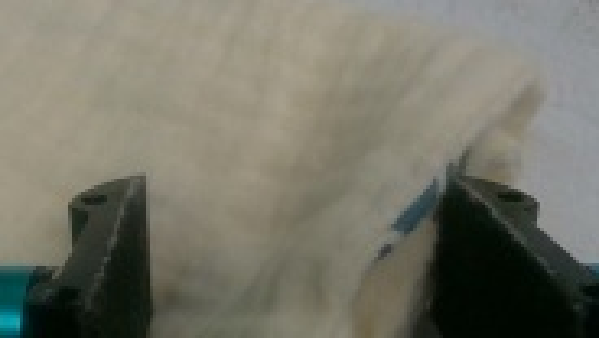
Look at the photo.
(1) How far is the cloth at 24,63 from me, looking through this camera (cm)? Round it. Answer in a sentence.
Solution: The cloth at 24,63 has a depth from the camera of 11 cm.
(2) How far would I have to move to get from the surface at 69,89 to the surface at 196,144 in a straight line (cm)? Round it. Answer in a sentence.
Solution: Measured in 3D, the distance from the surface at 69,89 to the surface at 196,144 is 2 cm.
